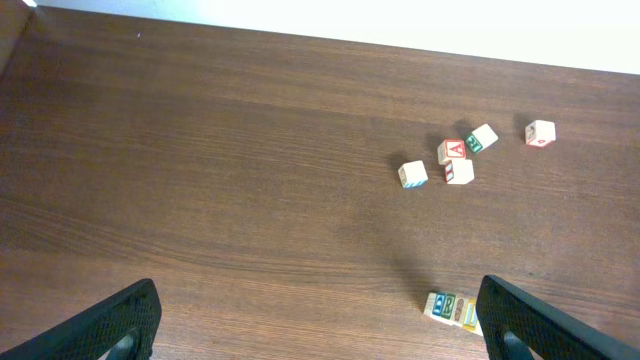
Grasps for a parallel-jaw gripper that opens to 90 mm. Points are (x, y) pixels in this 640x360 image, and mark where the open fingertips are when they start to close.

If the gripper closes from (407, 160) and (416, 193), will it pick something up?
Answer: Yes

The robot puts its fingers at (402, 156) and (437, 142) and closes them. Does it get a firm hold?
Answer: No

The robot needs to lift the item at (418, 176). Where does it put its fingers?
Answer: [[391, 183], [428, 171]]

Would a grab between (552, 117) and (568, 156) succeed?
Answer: No

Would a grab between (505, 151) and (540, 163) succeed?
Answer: No

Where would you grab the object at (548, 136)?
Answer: [[528, 116], [544, 156]]

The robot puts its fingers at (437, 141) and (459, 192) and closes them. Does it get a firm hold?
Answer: Yes

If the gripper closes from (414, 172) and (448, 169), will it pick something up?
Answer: No

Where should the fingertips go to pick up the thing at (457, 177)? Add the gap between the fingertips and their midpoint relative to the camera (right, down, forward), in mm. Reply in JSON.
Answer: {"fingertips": [[439, 142], [471, 184]], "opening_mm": 82, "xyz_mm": [213, -28, 514]}

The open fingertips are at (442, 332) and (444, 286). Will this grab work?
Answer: No

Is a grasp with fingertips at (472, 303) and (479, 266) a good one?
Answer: No

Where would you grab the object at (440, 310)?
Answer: [[454, 336], [456, 287]]

